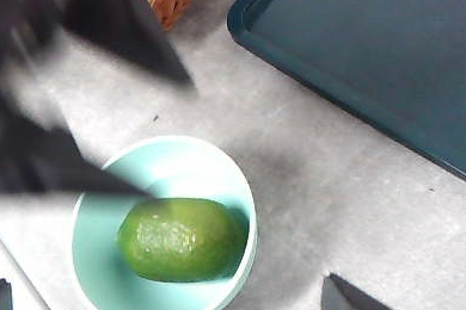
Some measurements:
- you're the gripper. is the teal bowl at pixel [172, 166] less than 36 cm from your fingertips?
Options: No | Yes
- Yes
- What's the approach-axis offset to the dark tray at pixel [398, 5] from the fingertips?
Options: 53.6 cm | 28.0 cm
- 28.0 cm
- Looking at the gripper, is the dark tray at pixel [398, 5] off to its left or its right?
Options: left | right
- right
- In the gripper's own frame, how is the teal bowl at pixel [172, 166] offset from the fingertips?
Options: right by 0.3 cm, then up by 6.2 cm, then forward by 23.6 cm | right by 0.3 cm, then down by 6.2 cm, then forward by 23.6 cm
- right by 0.3 cm, then down by 6.2 cm, then forward by 23.6 cm
